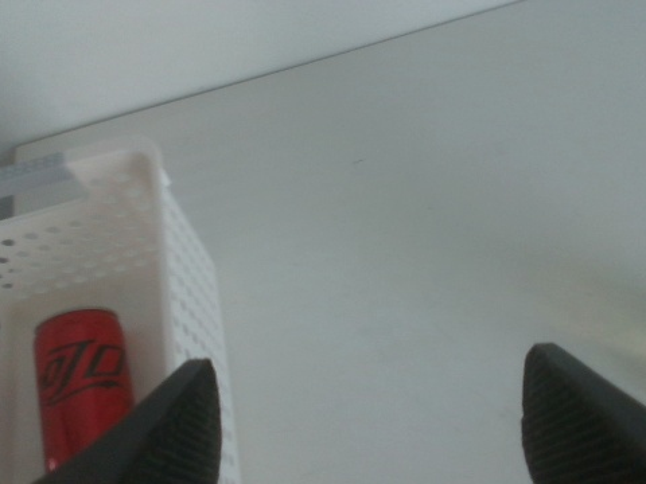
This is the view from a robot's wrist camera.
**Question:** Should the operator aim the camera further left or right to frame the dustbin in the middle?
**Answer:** left

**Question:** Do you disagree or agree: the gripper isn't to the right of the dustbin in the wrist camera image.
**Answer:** disagree

